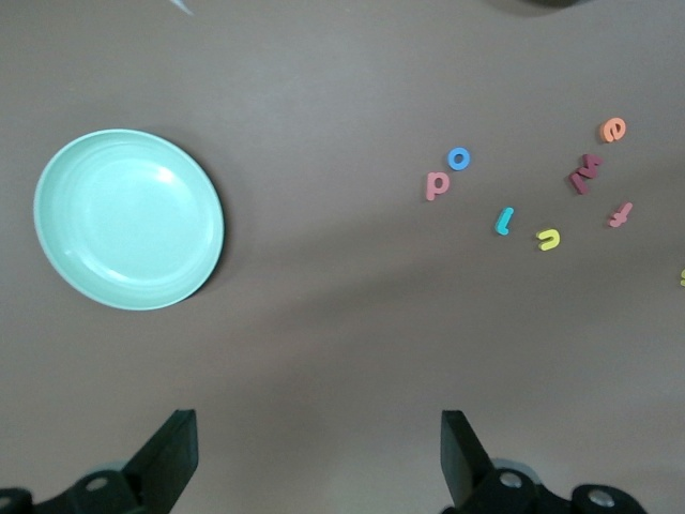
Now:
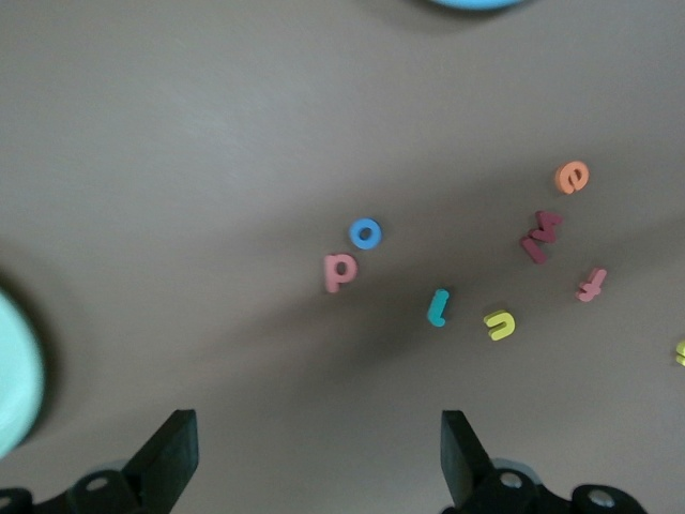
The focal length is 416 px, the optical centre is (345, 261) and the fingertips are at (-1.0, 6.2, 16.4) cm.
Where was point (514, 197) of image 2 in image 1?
[568, 141]
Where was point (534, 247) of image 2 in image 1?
[580, 181]
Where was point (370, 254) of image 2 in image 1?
[460, 174]
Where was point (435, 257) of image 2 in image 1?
[506, 181]
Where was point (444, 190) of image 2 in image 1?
[518, 131]
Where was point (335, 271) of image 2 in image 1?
[434, 185]
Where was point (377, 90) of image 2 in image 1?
[478, 53]
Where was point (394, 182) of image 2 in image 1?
[483, 122]
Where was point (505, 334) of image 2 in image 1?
[552, 246]
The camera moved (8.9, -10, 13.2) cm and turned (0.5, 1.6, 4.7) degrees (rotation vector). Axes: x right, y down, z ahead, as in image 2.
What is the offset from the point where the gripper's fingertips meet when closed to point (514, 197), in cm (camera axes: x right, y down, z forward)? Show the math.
In image 1: (568, 141)
Lens distortion: small
With the camera's turn undone = (568, 141) rotated by (-0.5, -1.6, -4.7) degrees = (543, 129)
Shift in y = 129 - 197 = -68 px
Pixels from centre = 129 - 261 = -132 px
Depth = (focal length · move down - pixels from centre · move ahead) / shift = (416 · (-10) - (-132) · 13.2) / (-68) = (-4160 - (-1742.4)) / (-68) = -2417.6 / (-68) = 35.6 cm
Right of the camera = (x - centre x) · depth / focal length = (514 - 345) · 35.6 / 416 = 14.5 cm
Down from the camera = (y - centre y) · depth / focal length = (197 - 261) · 35.6 / 416 = -5.5 cm
Offset = (right, down, depth) - fingertips = (14.5, -5.5, 35.6) - (-1.0, 6.2, 16.4) = (15.5, -11.7, 19.2) cm
Between the fingers? no
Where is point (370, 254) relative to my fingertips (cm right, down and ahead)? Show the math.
In image 1: (460, 174)
Lens distortion: small
With the camera's turn undone = (460, 174) rotated by (-0.5, -1.6, -4.7) degrees = (440, 170)
Shift in y = 170 - 254 = -84 px
Pixels from centre = 170 - 261 = -91 px
Depth = (focal length · move down - pixels from centre · move ahead) / shift = (416 · (-10) - (-91) · 13.2) / (-84) = (-4160 - (-1201.2)) / (-84) = -2958.8 / (-84) = 35.2 cm
Right of the camera = (x - centre x) · depth / focal length = (370 - 345) · 35.2 / 416 = 2.1 cm
Down from the camera = (y - centre y) · depth / focal length = (254 - 261) · 35.2 / 416 = -0.6 cm
Offset = (right, down, depth) - fingertips = (2.1, -0.6, 35.2) - (-1.0, 6.2, 16.4) = (3.1, -6.8, 18.8) cm
Between the fingers? no
